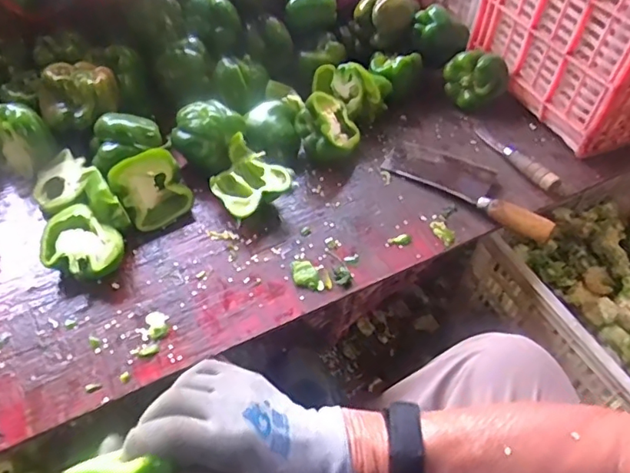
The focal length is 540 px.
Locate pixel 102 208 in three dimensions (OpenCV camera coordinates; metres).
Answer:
(-0.254, -0.033, 0.648)

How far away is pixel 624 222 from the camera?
0.91 m

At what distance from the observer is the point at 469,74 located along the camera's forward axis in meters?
0.86

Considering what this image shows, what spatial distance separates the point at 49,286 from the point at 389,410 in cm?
43.4

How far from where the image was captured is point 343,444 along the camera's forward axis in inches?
14.29

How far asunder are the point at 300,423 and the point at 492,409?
5.53 inches

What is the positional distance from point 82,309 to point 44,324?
0.04 meters

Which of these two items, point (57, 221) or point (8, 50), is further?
point (8, 50)

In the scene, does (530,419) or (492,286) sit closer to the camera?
(530,419)

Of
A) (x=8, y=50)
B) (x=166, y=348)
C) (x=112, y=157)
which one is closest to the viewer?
(x=166, y=348)

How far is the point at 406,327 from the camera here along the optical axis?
1.02 metres

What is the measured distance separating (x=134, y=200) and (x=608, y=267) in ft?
2.31

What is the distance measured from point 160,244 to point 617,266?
686mm

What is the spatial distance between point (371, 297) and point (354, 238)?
31.2 centimetres

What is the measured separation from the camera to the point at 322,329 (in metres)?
0.94

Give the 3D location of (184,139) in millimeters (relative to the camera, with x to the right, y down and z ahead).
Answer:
(-177, -131, 734)

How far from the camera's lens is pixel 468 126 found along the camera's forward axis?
2.865 feet

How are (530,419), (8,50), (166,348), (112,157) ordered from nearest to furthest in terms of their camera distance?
(530,419) → (166,348) → (112,157) → (8,50)

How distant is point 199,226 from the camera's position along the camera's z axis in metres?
0.70

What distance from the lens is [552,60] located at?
820mm

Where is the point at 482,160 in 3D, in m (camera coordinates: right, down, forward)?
(0.251, -0.113, 0.813)

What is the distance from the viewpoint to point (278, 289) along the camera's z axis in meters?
0.65

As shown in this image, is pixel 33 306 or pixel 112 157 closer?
pixel 33 306
